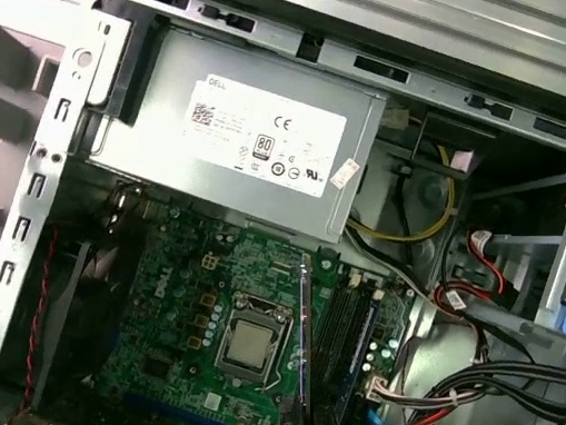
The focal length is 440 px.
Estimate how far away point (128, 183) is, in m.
0.289
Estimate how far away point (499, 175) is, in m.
0.330
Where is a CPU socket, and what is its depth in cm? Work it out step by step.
Pixel: (254, 342)
Edges: (241, 378), (266, 302)
Apparent size = sqrt((266 - 241)**2 + (378 - 302)**2) = 80 px
True size ~ 6.5 cm
Depth = focal length * true size / apparent size = 440 * 6.5 / 80 = 35.8 cm
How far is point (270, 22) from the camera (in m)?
0.211
